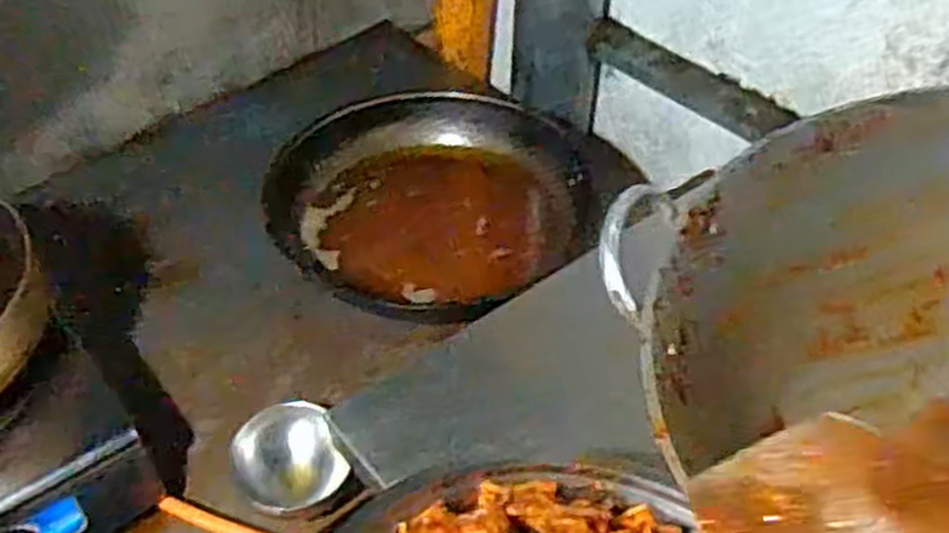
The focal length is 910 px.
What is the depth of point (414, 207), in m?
1.02
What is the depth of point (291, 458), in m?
0.81
